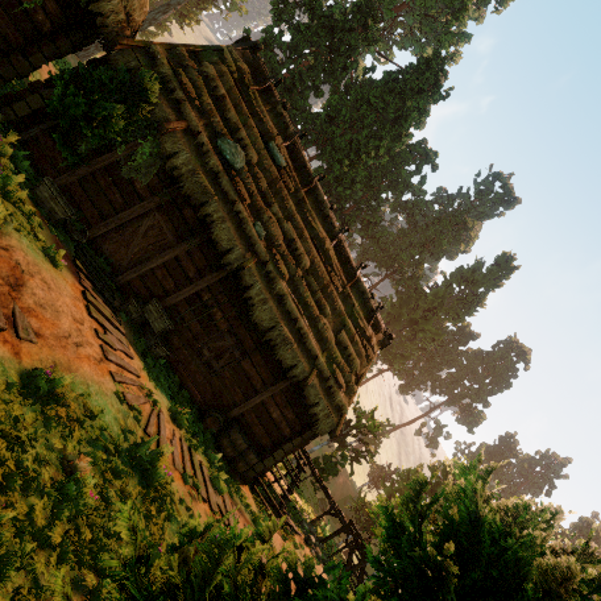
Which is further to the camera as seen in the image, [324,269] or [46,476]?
[324,269]

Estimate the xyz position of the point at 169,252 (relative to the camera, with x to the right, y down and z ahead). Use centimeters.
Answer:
(-367, -132, 1195)

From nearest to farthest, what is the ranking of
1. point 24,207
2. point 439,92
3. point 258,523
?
point 24,207 < point 258,523 < point 439,92

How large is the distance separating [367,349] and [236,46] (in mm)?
11764

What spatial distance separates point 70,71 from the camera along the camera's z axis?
9.88m

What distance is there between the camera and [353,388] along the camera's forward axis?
15092 mm

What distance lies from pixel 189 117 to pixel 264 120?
11.9ft

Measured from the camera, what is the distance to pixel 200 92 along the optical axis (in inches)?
493

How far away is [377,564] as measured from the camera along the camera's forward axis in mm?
1170

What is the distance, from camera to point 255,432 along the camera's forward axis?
13427mm

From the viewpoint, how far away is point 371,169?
46.7 m

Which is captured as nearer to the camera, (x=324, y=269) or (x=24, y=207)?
(x=24, y=207)

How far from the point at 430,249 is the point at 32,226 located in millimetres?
54194

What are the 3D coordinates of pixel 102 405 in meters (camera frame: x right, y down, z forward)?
(-3.18, 1.69, 6.71)

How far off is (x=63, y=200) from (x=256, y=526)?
32.0 ft

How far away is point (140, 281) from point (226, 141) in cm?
476

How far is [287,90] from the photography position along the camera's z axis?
37141 mm

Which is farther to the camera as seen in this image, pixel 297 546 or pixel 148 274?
pixel 297 546

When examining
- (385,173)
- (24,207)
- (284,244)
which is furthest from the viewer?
(385,173)

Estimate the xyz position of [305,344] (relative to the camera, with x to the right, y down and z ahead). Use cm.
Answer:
(16, 146, 1363)

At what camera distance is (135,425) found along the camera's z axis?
7.30m

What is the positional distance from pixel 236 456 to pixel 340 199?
119ft

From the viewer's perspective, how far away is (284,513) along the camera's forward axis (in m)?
15.8
